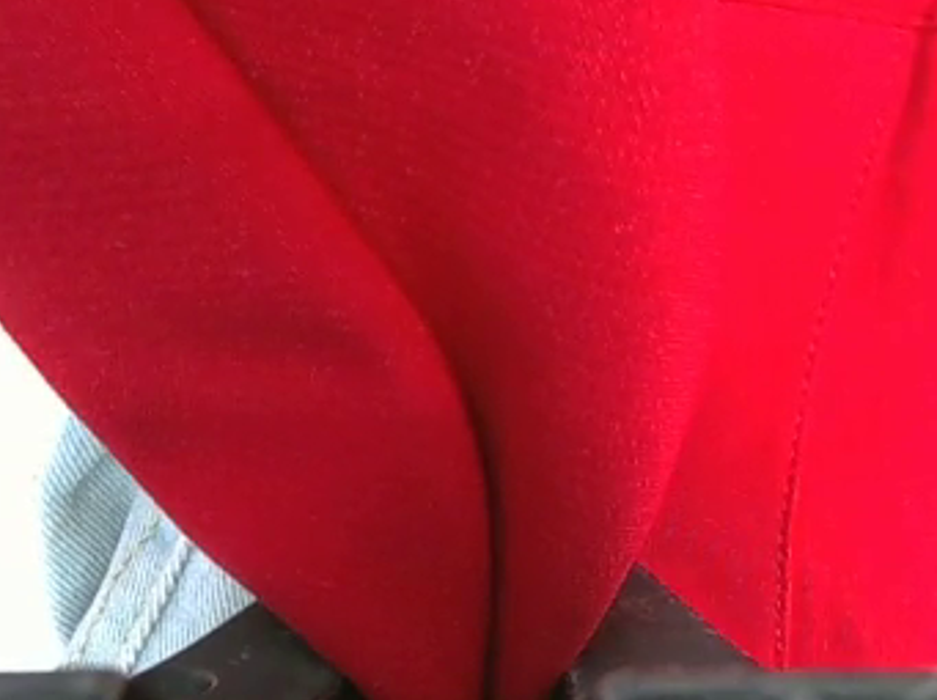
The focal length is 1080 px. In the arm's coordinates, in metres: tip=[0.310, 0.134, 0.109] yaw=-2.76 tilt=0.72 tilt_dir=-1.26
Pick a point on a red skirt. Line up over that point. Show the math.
Red skirt: at (553, 234)
Where the gripper would land: (493, 475)
Gap right in the image ≈ 0.005 m
Gap up in the image ≈ 0.036 m
Image right, in the arm's axes = (cos(yaw), sin(yaw)) = (cos(-2.76), sin(-2.76)) = (-0.928, -0.372)
Image up, in the arm's axes = (-sin(yaw), cos(yaw)) = (0.372, -0.928)
Move = gap right × image right + gap up × image up = 0.005 × (-0.928, -0.372) + 0.036 × (0.372, -0.928) = (0.009, -0.035) m
Goal = tip + move = (0.310, 0.134) + (0.009, -0.035) = (0.319, 0.099) m
Distance to move = √(0.009² + (-0.035)²) = 0.036 m
Lined up before moving (within 0.02 m)? 0.036 ≥ 0.02, so no
